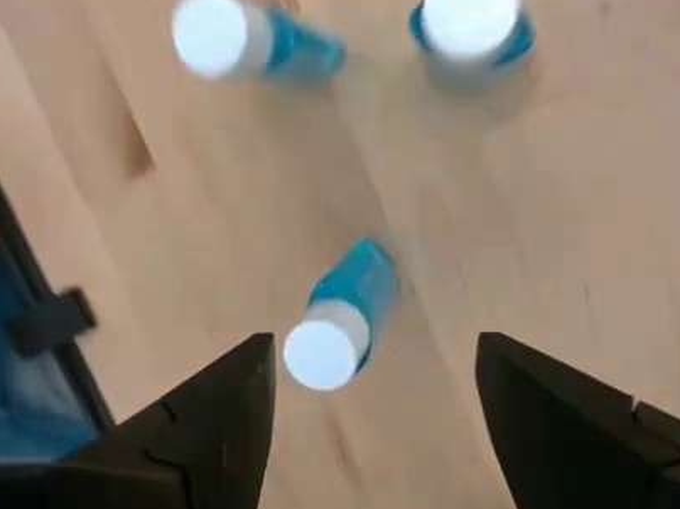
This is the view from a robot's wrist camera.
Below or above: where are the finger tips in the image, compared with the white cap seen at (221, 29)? below
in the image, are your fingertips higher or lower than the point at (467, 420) higher
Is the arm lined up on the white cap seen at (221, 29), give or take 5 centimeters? no
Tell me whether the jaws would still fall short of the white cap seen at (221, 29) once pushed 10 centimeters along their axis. no
